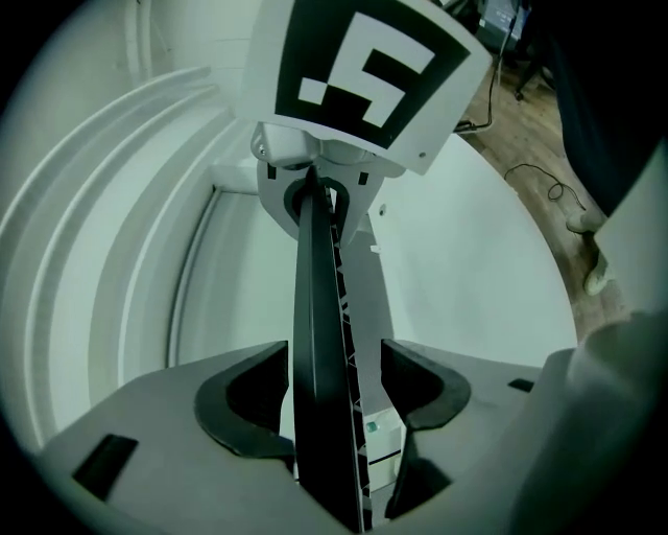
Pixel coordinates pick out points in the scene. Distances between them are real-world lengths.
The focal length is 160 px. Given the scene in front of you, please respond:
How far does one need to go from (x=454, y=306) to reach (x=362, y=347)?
34.9 centimetres

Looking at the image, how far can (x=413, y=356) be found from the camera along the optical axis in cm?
7.7

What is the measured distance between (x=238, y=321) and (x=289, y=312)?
0.25m

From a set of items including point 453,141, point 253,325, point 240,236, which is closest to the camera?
point 453,141

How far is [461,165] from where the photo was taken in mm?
370

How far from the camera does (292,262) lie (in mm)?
866

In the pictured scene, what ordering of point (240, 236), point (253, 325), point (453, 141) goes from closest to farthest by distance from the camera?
point (453, 141) < point (253, 325) < point (240, 236)

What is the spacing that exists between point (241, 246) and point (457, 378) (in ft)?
3.23

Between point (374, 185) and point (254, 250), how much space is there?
34.09 inches

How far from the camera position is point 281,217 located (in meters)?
0.15

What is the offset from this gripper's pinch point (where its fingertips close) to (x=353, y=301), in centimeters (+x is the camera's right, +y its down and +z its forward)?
(7.3, 8.5, 51.5)

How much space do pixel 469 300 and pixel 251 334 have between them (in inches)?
33.01

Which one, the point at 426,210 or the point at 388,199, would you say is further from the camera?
the point at 388,199

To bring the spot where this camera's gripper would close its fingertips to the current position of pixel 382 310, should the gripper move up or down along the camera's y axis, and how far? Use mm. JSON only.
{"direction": "down", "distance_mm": 132}

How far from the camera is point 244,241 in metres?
0.84

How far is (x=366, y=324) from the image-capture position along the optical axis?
598 mm

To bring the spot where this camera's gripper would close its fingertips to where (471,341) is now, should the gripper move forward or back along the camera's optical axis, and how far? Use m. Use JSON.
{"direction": "forward", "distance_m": 0.208}

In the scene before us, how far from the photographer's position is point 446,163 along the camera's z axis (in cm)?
42.5

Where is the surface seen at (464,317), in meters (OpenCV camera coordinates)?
(0.363, 0.138, 0.350)

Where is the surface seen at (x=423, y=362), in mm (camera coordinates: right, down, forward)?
(48, 51, 70)

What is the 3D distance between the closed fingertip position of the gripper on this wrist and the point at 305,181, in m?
0.13

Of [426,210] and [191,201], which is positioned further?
[191,201]

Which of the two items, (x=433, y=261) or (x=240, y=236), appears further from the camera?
(x=240, y=236)

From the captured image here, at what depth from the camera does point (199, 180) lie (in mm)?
725

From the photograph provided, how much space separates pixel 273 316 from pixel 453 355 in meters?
0.76

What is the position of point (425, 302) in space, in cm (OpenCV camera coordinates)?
(31.5, 12.1, 48.9)

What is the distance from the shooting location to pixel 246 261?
79.6 centimetres
